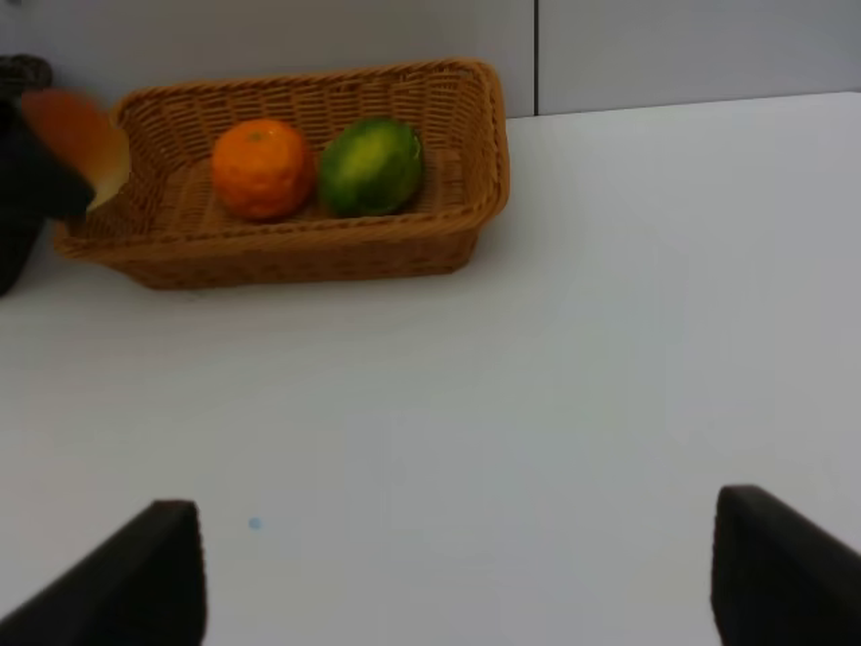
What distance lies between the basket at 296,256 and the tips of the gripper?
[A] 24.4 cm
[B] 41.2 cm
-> [B] 41.2 cm
